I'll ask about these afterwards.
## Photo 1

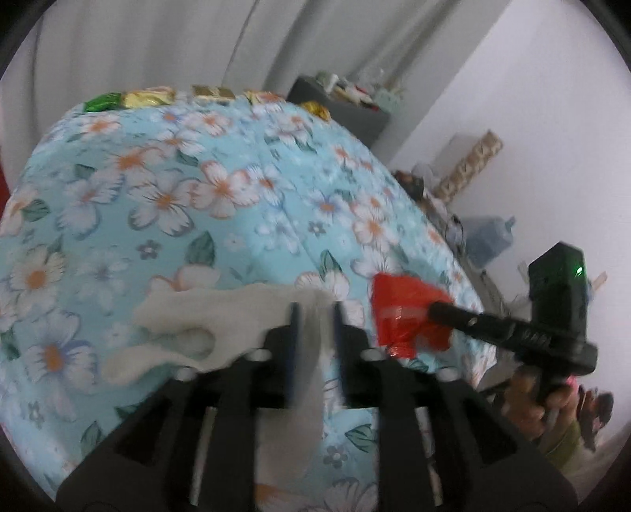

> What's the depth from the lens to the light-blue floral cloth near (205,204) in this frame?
Roughly 192 millimeters from the viewpoint.
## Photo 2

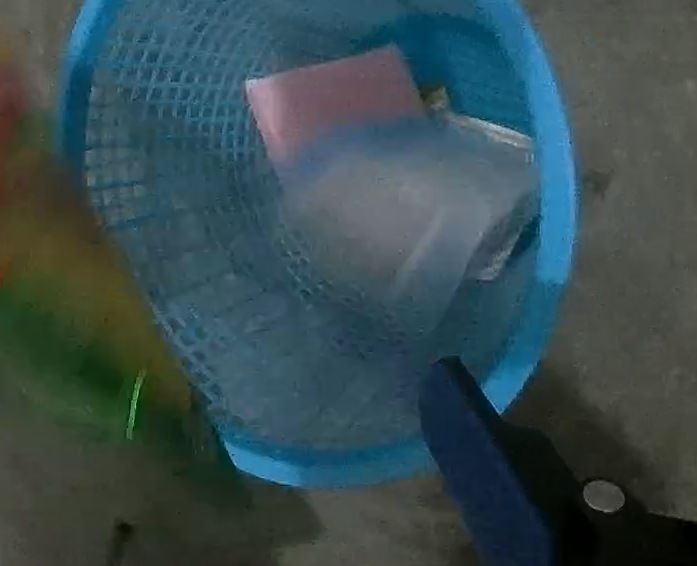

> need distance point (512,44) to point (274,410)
Somewhere around 191 millimeters.
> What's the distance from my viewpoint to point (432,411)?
I'd say 111 millimeters.
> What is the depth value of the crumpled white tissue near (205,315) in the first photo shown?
I'd say 131 millimeters.
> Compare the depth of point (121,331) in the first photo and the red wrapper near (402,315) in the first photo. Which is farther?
The red wrapper near (402,315) in the first photo, by depth.
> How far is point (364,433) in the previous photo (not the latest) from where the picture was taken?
The depth is 131 millimeters.
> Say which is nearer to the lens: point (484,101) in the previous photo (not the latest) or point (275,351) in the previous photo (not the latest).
I'd say point (275,351) in the previous photo (not the latest).
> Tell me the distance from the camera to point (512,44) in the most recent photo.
It's 154 millimeters away.
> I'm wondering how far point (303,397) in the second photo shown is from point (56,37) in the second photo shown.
Around 510 millimeters, point to point.
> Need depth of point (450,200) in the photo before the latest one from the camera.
It's roughly 1619 millimeters from the lens.
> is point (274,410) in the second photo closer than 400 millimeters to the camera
yes
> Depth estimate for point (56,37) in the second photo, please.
It's about 567 millimeters away.
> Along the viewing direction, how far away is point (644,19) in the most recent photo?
About 313 millimeters from the camera.
